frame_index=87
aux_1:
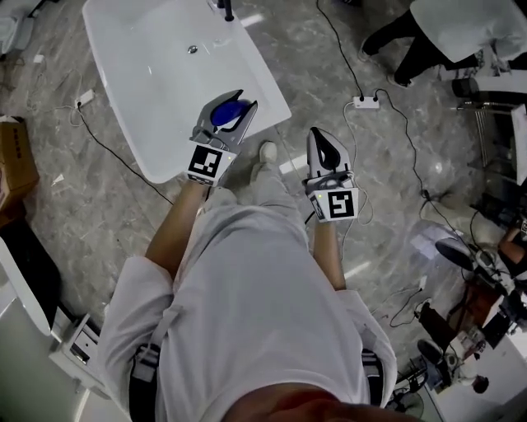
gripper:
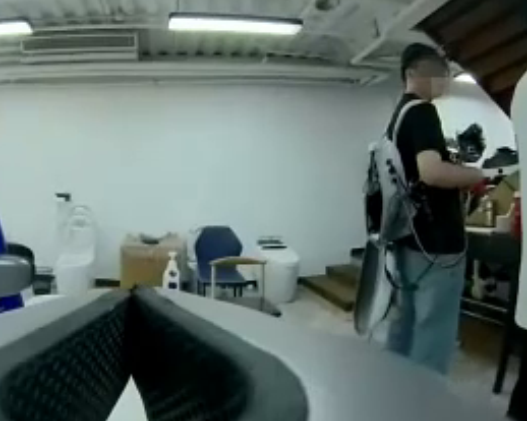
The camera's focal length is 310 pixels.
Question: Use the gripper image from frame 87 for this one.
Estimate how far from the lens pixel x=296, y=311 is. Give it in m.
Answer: about 3.16 m

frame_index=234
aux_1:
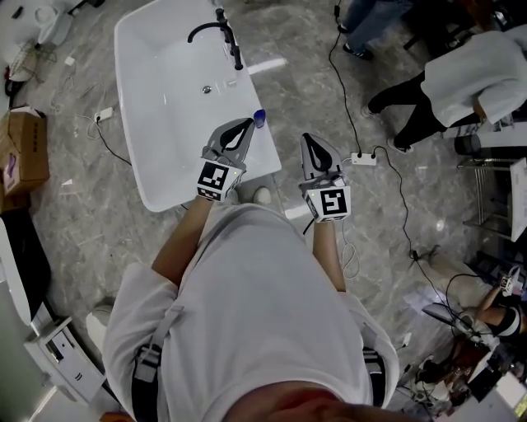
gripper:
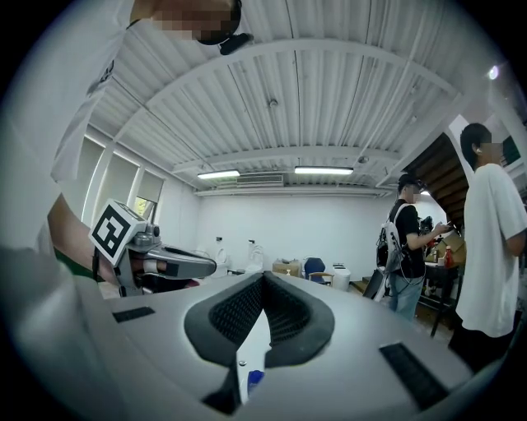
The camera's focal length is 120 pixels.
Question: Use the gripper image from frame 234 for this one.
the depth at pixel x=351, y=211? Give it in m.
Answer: about 3.16 m

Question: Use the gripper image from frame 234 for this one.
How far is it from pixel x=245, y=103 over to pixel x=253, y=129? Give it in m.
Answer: about 0.52 m

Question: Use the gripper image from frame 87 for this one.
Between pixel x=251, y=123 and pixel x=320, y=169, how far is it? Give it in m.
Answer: about 1.07 m

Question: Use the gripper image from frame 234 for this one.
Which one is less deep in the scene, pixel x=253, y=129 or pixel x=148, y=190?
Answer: pixel x=253, y=129

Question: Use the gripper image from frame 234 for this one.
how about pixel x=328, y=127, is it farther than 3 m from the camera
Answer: no

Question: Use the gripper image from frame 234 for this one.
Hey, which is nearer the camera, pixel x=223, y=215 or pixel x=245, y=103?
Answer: pixel x=245, y=103

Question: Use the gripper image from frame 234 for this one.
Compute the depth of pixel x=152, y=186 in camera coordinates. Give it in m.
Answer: about 2.84 m

